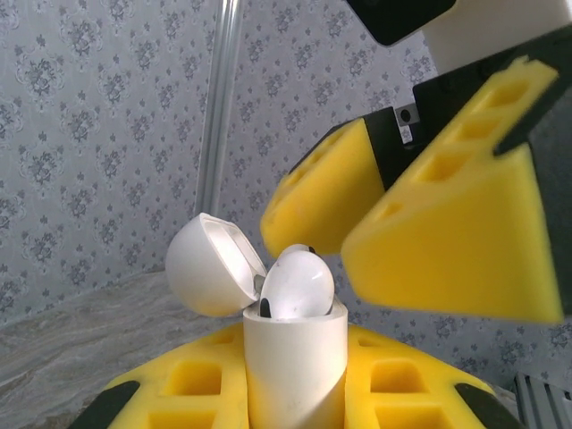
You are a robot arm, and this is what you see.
For this image, determine the depth of the glossy white plastic charging case at (295, 358). [centimetres] Round it. approximately 7 centimetres
The spot at pixel (72, 25) vs the spot at pixel (239, 379): how much deeper into the scene is the first? [centimetres] Round it. approximately 43 centimetres
i need the depth for the spot at pixel (331, 381)
[centimetres] Round it. approximately 7 centimetres
If you measured straight from the spot at pixel (58, 399) to the glossy white plastic charging case at (295, 358) with a ruler, what would you get? [centimetres] Round it. approximately 48 centimetres
Which one is farther, camera-wise: the spot at pixel (75, 256) or the spot at pixel (53, 157)? the spot at pixel (75, 256)
How far is the spot at pixel (254, 190) from me, looking through this camera? [centimetres] Round it. approximately 84 centimetres
Looking at this photo, what's the depth of the spot at pixel (58, 399)? [centimetres] Round it. approximately 42 centimetres
So how far is the spot at pixel (53, 157) from the spot at pixel (254, 190)? [centimetres] Round it. approximately 42 centimetres
